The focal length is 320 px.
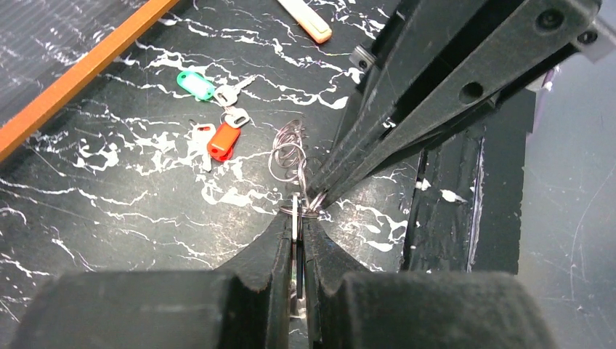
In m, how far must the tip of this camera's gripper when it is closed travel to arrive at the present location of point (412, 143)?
0.062

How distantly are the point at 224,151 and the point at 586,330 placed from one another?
41.8cm

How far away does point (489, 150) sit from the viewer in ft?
1.224

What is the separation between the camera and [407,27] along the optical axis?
4.90 inches

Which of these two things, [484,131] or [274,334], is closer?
[274,334]

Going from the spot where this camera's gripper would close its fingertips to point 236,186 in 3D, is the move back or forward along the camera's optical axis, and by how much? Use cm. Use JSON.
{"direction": "forward", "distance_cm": 17.6}

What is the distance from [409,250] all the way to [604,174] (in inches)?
11.01

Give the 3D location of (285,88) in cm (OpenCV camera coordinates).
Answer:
(-2.0, -10.4, 36.8)

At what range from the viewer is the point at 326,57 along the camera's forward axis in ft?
1.272

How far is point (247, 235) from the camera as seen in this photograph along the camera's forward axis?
31.2cm

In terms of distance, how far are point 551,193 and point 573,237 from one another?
53mm

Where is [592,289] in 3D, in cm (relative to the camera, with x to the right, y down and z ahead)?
(31.4, 12.1, 33.7)

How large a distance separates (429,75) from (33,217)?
1.175 ft

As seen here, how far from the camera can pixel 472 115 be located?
0.135 meters

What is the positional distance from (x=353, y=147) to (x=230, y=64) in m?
0.272

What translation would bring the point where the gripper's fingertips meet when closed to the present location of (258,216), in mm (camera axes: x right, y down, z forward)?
(-42, 21, 170)

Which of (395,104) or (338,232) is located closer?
(395,104)

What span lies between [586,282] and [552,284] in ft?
0.137

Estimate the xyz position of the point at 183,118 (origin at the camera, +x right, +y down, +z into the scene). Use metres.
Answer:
(-0.130, -0.065, 0.342)

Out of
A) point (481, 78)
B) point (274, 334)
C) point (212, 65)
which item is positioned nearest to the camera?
point (274, 334)

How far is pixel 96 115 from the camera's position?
1.088 ft

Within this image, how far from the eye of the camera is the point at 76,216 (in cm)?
29.9

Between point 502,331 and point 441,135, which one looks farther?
point 441,135

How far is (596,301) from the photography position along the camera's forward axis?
1.093 feet

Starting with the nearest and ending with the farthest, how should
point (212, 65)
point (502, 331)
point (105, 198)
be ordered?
point (502, 331) → point (105, 198) → point (212, 65)

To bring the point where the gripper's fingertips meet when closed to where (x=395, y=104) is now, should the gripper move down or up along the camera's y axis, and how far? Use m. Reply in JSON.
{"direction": "up", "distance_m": 0.049}

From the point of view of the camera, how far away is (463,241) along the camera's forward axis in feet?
1.105
